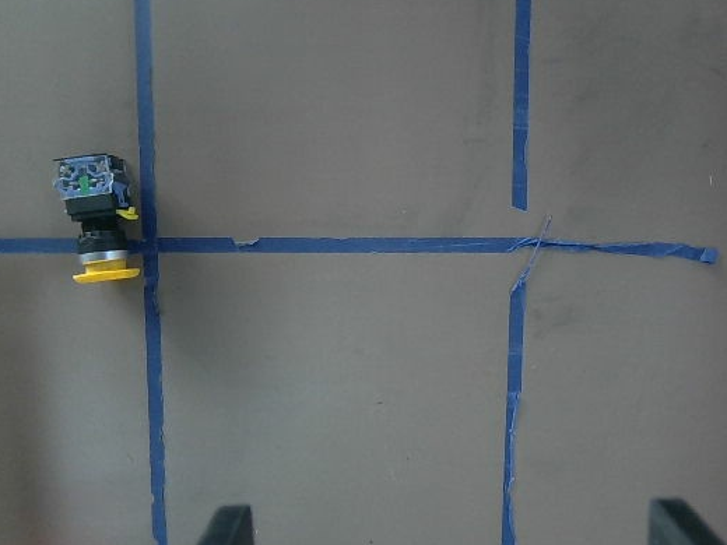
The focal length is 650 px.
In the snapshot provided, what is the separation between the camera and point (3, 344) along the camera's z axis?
0.440 metres

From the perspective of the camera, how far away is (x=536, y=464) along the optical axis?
440mm

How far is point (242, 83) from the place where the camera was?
41.9 cm

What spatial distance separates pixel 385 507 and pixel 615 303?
0.690 feet

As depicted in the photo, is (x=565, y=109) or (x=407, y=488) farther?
(x=407, y=488)

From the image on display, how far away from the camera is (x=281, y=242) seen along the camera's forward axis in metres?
0.429

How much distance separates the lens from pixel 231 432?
1.449 feet

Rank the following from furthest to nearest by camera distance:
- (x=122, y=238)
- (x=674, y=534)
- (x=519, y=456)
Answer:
1. (x=519, y=456)
2. (x=122, y=238)
3. (x=674, y=534)

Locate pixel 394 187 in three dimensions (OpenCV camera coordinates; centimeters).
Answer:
(2.1, -5.5, 42.3)

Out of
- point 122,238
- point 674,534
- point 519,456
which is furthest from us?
point 519,456

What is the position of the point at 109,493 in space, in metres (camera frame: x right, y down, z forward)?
(-0.172, 0.151, 0.448)

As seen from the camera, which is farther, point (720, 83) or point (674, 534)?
point (720, 83)

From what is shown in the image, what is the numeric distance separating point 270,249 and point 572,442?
243 mm

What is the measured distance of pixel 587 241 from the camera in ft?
1.392

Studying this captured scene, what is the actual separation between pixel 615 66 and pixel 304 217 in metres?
0.224

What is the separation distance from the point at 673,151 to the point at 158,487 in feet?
1.350

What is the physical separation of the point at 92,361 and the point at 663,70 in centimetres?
42.0

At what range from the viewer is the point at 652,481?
1.443 feet

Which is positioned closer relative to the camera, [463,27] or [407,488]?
[463,27]

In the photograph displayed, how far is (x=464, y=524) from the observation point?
1.460 ft

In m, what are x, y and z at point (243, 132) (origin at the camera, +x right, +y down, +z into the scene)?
(-0.076, -0.090, 0.422)

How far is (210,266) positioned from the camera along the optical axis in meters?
0.431

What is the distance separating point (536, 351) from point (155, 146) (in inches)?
11.15
